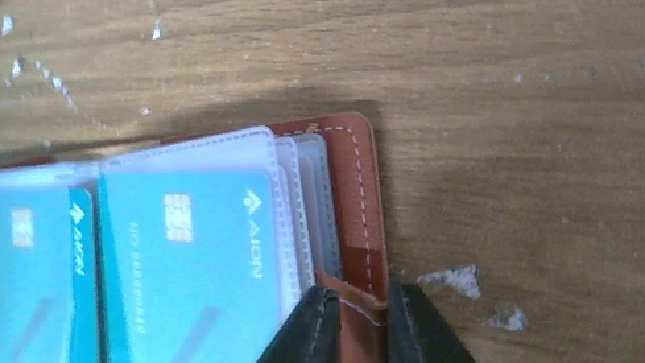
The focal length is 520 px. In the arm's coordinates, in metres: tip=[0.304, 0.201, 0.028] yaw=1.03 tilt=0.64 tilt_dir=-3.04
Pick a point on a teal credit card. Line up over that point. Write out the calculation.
Teal credit card: pixel (191, 292)
Going straight down, the gripper lands at: (368, 311)
Gap right in the image ≈ -0.042 m
Gap up in the image ≈ 0.000 m
Image right, in the arm's axes = (cos(yaw), sin(yaw)) = (cos(1.03), sin(1.03)) = (0.515, 0.857)
Image up, in the arm's axes = (-sin(yaw), cos(yaw)) = (-0.857, 0.515)
Move = gap right × image right + gap up × image up = -0.042 × (0.515, 0.857) + 0.000 × (-0.857, 0.515) = (-0.022, -0.036) m
Target = tip + move = (0.304, 0.201) + (-0.022, -0.036) = (0.282, 0.165) m
Length of the move = √((-0.022)² + (-0.036)²) = 0.042 m
Lined up to begin with (within 0.02 m)? 0.042 ≥ 0.02, so no
